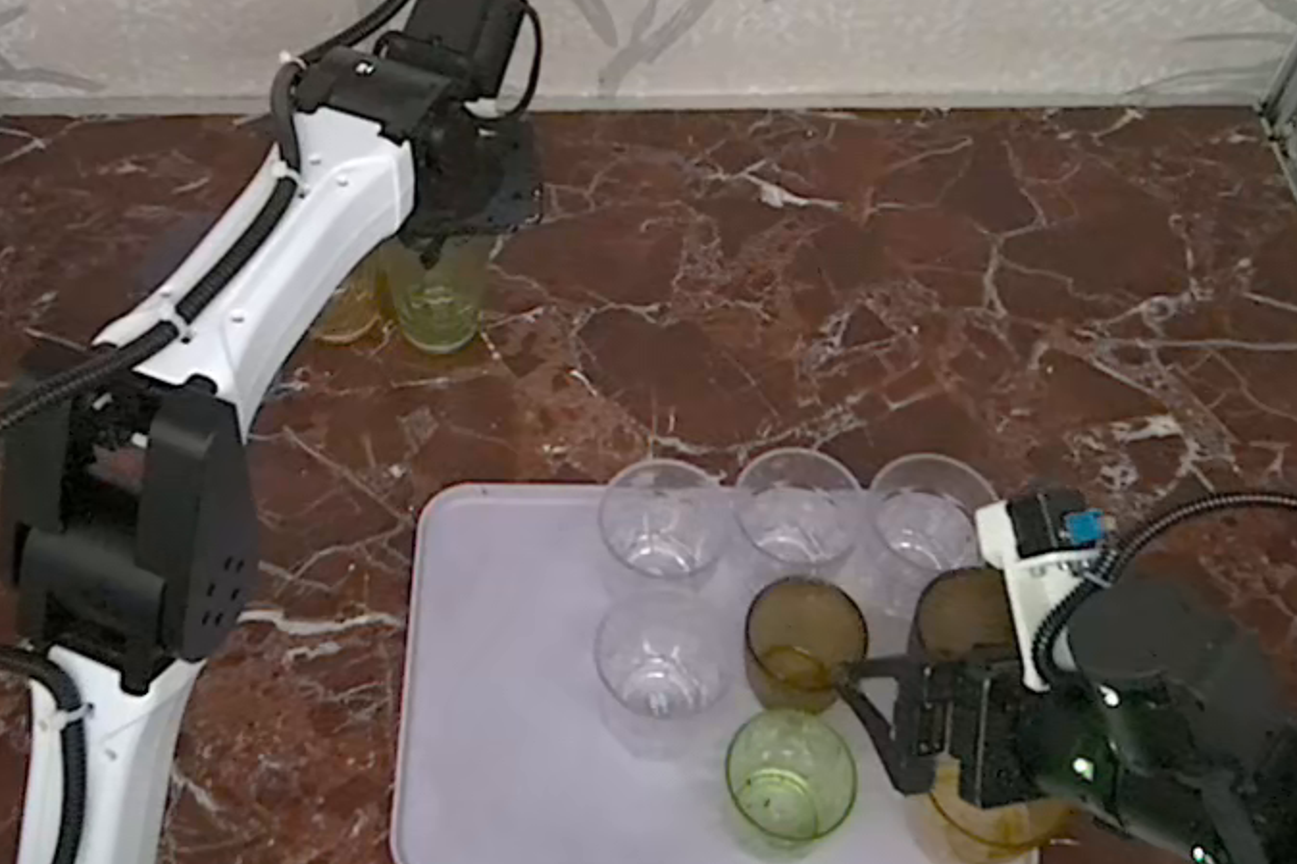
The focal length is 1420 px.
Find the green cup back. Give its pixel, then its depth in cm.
(791, 772), 86.2 cm
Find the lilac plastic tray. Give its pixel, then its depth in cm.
(564, 716), 89.3 cm
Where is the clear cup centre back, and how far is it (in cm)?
(799, 510), 93.7 cm
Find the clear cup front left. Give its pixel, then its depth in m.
(661, 516), 0.927 m
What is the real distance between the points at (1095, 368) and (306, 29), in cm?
69.4
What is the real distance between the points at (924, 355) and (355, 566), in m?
0.454
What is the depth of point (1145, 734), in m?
0.581
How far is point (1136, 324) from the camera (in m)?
1.101
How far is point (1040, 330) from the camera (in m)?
1.092
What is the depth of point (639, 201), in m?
1.179
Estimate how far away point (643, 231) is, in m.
1.158
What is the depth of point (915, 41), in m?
1.242
